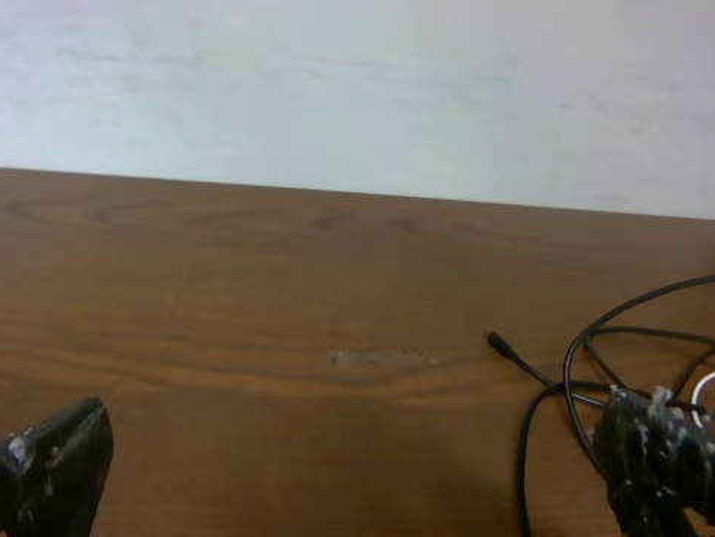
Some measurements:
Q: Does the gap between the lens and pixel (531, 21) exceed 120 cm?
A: no
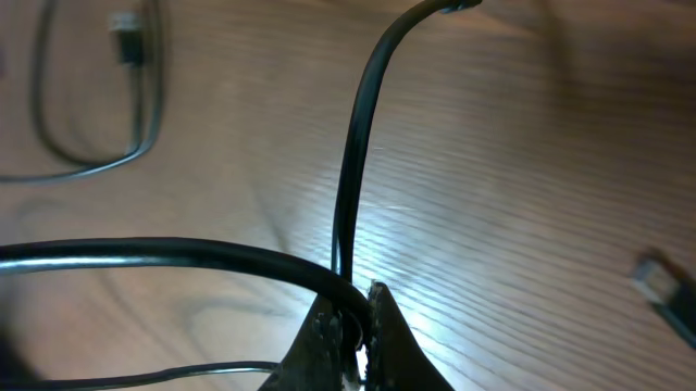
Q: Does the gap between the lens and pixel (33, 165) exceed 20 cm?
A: yes
